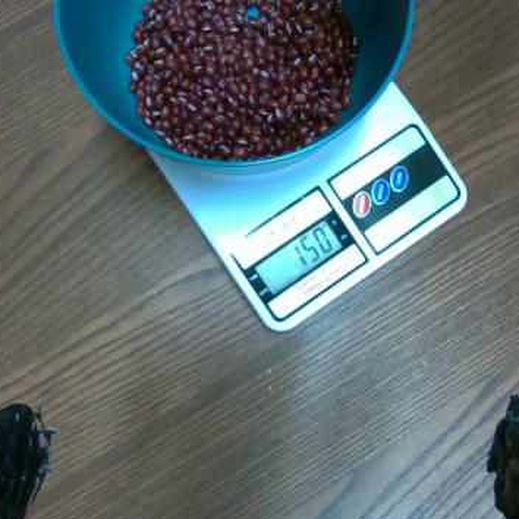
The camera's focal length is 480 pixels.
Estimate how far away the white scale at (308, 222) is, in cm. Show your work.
True size ≈ 15.1 cm
Edges: (213, 246), (414, 111)
Apparent size = √((414 - 213)² + (246 - 111)²) = 242 px
Distance from the camera = focal length × true size / apparent size = 480 × 15.1 / 242 = 30.0 cm
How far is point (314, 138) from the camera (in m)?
0.264
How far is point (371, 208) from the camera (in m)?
0.293
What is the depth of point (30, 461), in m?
0.092
